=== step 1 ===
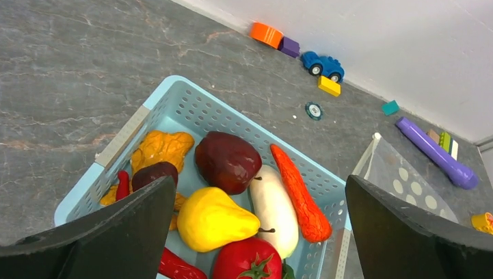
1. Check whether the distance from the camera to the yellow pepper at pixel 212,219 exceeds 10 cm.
Yep
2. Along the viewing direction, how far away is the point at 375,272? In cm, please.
Around 10.7 cm
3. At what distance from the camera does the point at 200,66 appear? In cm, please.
Around 49.7 cm
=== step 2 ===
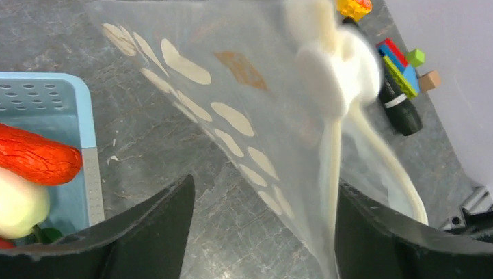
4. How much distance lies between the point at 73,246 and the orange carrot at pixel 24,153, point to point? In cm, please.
Around 22.1 cm
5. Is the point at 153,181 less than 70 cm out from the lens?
Yep
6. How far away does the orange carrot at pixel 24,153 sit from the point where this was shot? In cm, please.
Around 24.2 cm
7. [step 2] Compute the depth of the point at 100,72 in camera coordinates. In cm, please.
Around 34.7 cm
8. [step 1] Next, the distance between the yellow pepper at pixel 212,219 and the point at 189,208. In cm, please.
Around 2.9 cm
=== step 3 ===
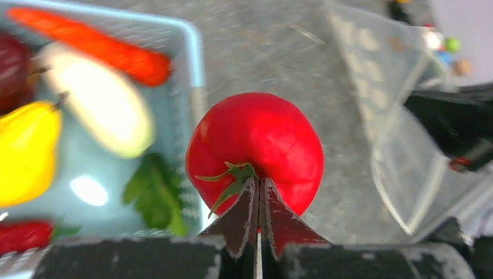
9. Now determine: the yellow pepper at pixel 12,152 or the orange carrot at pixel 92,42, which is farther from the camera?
The orange carrot
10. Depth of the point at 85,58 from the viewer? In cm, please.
Around 27.8 cm
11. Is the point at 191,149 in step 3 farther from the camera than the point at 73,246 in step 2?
Yep
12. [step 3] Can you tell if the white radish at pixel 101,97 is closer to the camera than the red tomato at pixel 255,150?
Nope
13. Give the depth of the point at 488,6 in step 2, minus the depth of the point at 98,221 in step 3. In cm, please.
18.2 cm
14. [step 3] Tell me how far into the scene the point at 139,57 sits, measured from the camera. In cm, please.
Around 30.4 cm
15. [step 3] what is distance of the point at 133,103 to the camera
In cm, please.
Around 29.0 cm
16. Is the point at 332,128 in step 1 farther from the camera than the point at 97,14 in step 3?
Yep
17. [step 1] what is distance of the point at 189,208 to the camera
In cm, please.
Around 32.9 cm
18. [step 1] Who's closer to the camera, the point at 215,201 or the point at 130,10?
The point at 215,201
